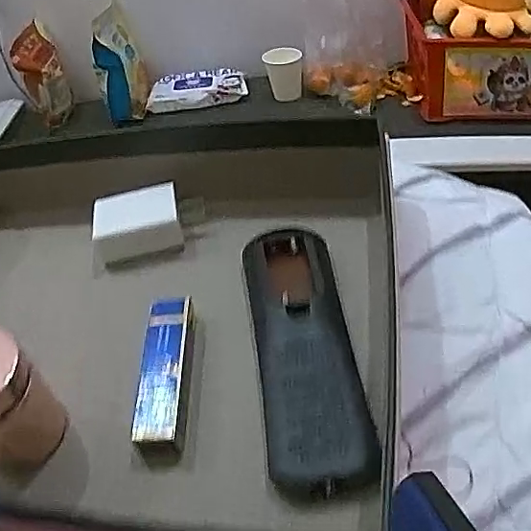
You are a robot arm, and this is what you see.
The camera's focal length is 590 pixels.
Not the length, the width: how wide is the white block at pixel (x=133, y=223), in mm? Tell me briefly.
Roughly 49mm.
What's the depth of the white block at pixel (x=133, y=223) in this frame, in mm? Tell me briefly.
It's roughly 330mm from the lens.
